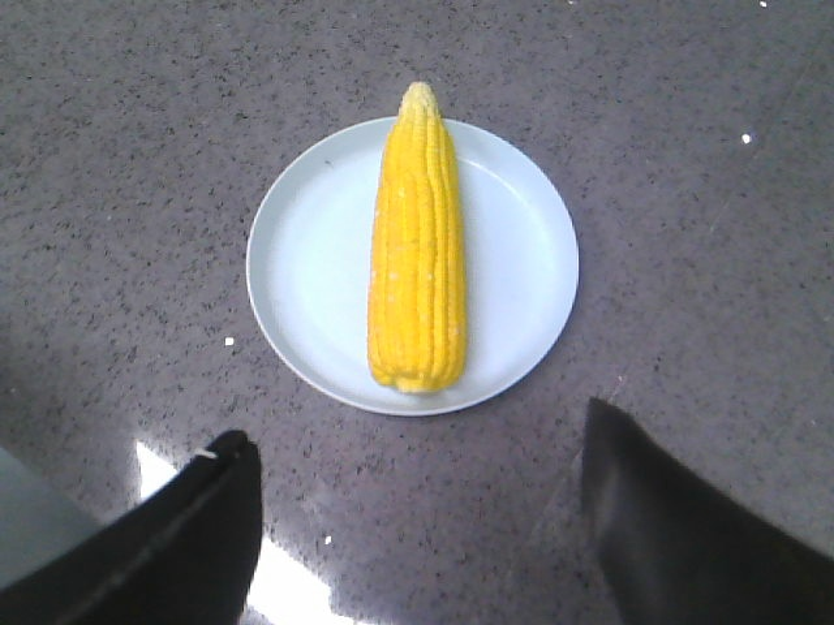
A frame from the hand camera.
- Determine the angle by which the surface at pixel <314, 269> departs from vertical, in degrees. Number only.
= 88
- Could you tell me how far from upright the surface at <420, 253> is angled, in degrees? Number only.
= 86
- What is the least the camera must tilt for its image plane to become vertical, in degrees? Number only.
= 70
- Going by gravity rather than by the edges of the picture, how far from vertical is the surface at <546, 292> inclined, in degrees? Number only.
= 54
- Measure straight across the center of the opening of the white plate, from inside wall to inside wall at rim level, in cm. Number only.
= 17
